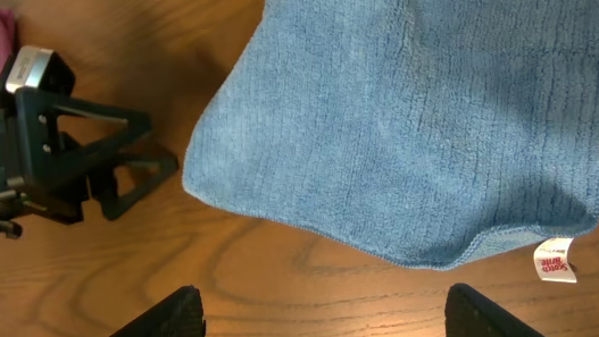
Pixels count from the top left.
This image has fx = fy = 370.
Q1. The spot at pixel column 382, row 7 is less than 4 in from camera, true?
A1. No.

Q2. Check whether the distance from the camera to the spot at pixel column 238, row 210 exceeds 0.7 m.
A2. No.

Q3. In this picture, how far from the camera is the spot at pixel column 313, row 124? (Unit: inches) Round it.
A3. 11 in.

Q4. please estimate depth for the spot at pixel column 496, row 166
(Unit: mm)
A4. 217 mm.

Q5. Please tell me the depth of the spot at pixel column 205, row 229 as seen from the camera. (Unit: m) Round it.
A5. 0.33 m.

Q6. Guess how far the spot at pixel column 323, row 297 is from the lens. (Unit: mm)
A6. 270 mm.

